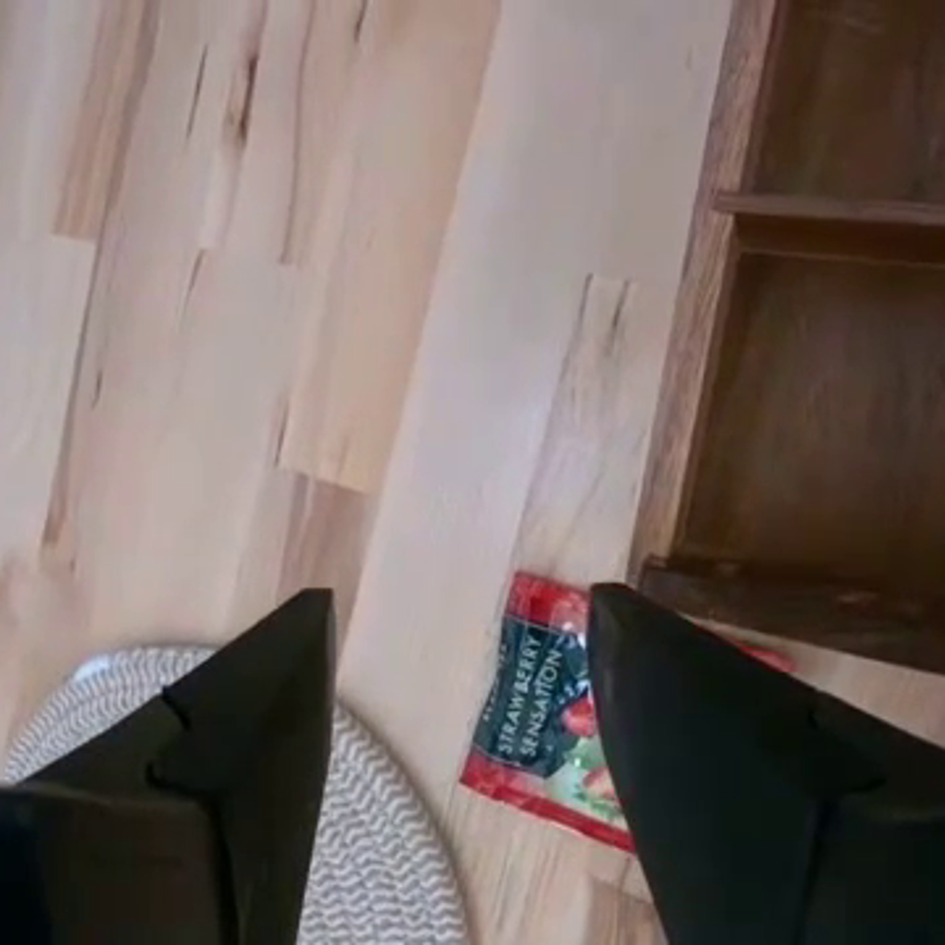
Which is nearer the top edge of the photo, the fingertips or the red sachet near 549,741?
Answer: The fingertips.
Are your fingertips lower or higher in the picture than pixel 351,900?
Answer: Higher.
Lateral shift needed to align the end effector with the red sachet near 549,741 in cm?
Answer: Right 3.5 cm.
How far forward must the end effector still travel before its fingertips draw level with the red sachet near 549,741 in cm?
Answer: 10.3 cm.
